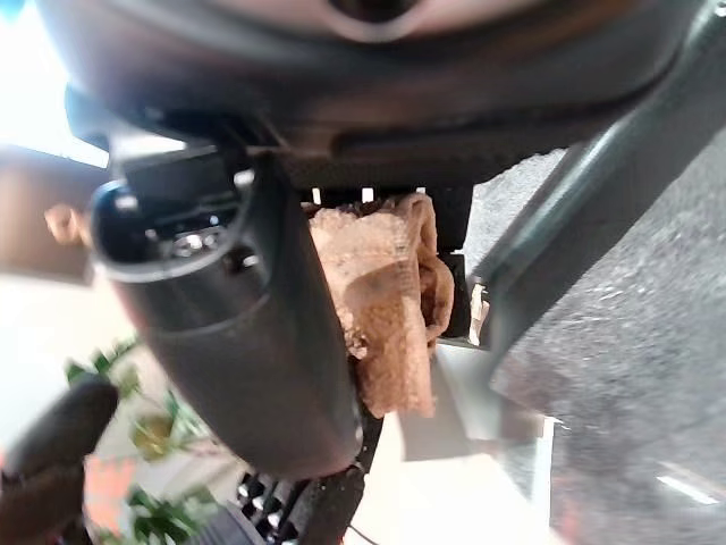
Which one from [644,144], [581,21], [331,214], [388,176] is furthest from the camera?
[644,144]

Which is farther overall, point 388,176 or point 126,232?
point 388,176

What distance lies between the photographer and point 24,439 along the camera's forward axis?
0.433 feet

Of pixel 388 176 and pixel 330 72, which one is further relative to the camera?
pixel 388 176

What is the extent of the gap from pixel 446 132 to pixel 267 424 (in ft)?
0.227

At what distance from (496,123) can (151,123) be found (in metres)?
0.052

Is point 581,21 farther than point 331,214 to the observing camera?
No

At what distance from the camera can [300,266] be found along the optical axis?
0.217 ft

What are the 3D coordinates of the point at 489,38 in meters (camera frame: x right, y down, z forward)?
(0.016, -0.030, 0.042)

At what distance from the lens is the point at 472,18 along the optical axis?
0.133 feet

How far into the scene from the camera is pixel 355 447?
0.094 metres

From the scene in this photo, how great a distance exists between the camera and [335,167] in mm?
70

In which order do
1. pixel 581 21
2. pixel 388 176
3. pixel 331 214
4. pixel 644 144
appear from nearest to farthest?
pixel 581 21 < pixel 388 176 < pixel 331 214 < pixel 644 144

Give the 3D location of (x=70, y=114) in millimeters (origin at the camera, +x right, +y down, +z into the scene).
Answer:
(-42, -25, 50)

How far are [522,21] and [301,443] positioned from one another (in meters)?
0.089

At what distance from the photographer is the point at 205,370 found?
64 millimetres

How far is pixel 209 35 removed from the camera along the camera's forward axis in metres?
0.041

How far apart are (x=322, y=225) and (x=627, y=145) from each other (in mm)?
252

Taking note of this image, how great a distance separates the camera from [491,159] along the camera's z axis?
0.064 m

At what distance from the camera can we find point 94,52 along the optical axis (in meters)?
0.043

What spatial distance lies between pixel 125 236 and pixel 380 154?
4.4 centimetres

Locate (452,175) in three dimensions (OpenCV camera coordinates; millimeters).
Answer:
(20, -24, 75)

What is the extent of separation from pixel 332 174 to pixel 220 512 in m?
0.206
